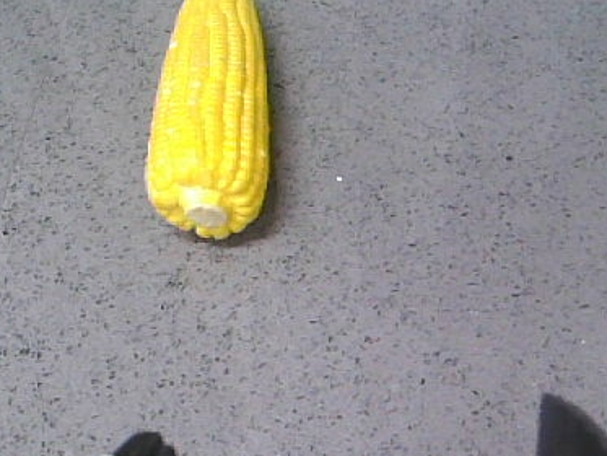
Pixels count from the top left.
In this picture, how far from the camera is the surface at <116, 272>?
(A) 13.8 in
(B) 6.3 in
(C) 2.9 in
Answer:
A
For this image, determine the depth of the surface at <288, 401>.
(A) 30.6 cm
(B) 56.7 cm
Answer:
A
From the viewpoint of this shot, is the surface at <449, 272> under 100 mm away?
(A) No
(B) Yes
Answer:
A
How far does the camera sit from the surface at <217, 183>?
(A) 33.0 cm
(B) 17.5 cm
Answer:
A
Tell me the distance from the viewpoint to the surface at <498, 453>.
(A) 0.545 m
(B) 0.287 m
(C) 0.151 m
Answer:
B
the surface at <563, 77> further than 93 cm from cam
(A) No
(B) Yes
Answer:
A
